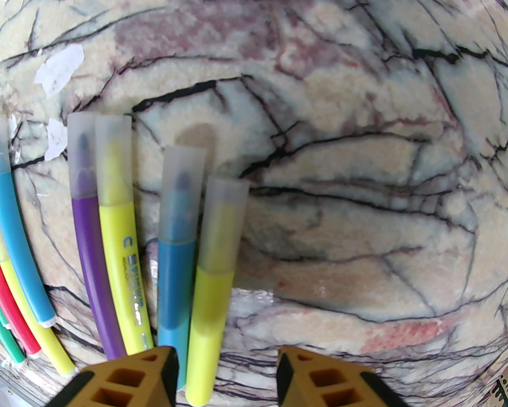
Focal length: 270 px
Would a person carrying the blue pen seen at column 184, row 163 over to the purple pen seen at column 80, row 125 have to move it toward the right or the left side of the photo? left
what move in the camera's directions, left/right, up/down and forward/back, gets the yellow pen seen at column 113, row 133 to where the purple pen seen at column 80, row 125 is? In inches, please. 0.7 to the left; 0.2 up; 0.1 forward
With this view, which vertical direction should the gripper go to avoid bumping into the blue pen seen at column 184, row 163? down
